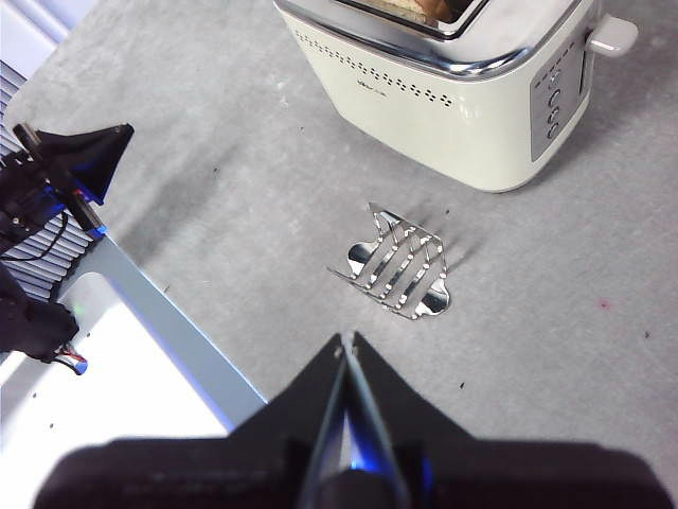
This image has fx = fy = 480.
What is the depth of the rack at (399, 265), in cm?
48.9
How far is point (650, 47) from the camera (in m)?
0.457
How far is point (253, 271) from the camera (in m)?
0.520
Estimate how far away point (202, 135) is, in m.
0.623
